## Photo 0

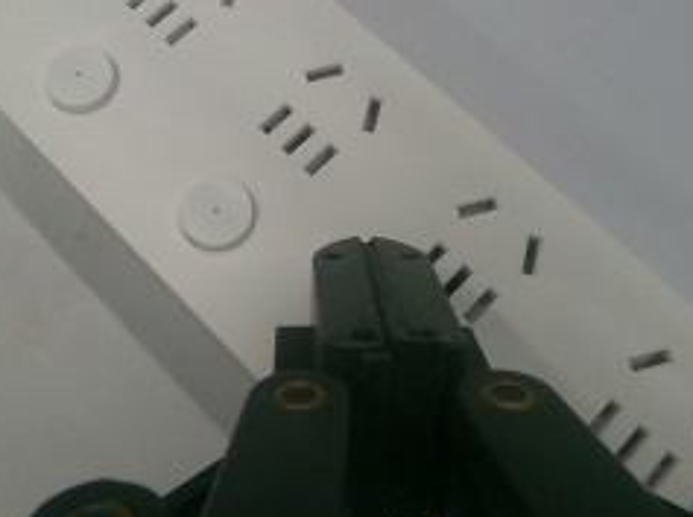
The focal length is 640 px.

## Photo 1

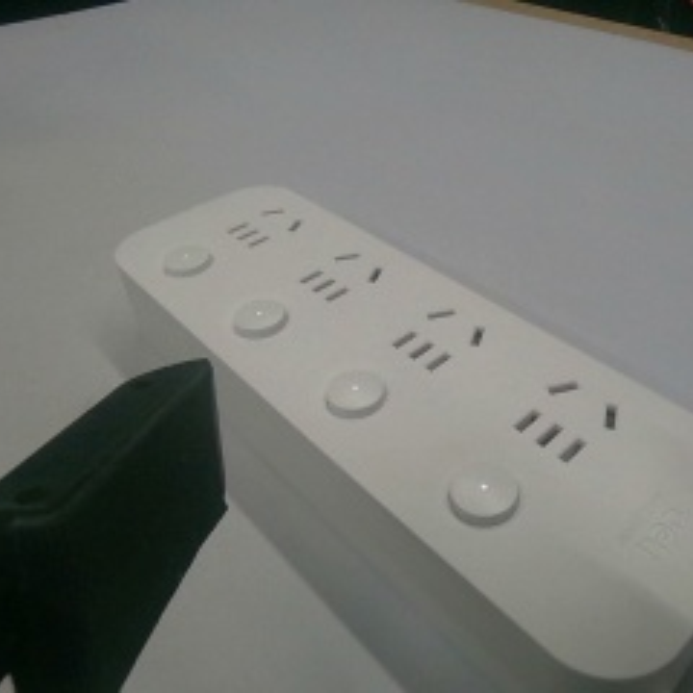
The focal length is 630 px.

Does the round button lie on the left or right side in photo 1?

Right.

